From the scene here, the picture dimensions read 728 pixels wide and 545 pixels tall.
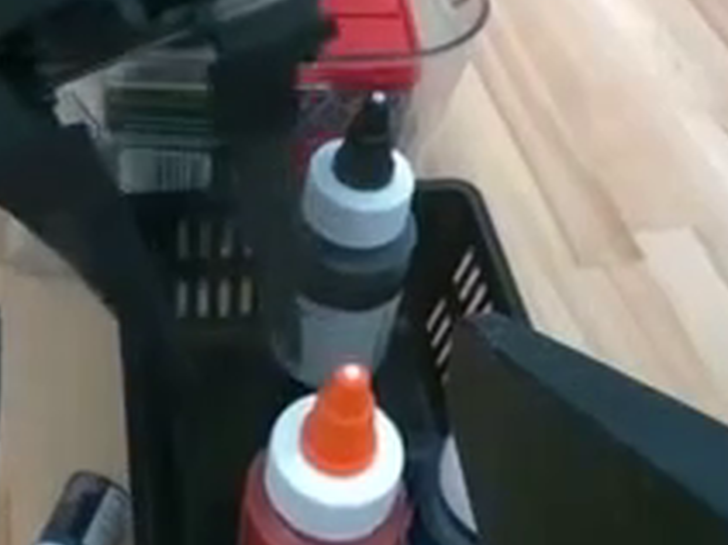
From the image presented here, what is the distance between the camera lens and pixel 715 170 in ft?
1.514

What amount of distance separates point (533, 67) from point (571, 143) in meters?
0.046

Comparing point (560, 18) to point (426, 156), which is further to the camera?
point (560, 18)

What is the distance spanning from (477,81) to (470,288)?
15.6 cm

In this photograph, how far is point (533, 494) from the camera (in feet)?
0.310

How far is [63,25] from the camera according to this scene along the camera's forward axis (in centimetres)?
22.7

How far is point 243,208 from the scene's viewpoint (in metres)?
0.251

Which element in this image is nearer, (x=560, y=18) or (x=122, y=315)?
(x=122, y=315)

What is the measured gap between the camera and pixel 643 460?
8.0 centimetres

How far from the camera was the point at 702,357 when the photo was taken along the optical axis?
40.0 cm

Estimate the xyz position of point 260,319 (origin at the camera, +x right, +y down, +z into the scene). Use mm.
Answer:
(-35, 15, 374)

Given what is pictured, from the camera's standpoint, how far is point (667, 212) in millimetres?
443

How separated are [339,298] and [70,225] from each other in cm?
8.1

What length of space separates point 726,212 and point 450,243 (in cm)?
13.7

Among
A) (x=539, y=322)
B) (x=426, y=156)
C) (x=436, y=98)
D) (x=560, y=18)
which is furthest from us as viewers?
(x=560, y=18)

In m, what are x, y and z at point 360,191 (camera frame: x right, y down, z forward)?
(-0.002, -0.021, 0.287)

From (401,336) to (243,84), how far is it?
0.164m

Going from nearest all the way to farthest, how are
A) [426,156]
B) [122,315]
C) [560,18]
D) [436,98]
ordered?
[122,315] < [436,98] < [426,156] < [560,18]

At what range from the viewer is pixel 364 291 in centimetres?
29.7

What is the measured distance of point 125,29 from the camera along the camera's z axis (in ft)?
0.758

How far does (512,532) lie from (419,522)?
0.162 m

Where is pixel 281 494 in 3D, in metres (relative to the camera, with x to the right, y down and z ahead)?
(-0.018, 0.046, 0.239)

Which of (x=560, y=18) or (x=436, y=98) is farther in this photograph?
(x=560, y=18)
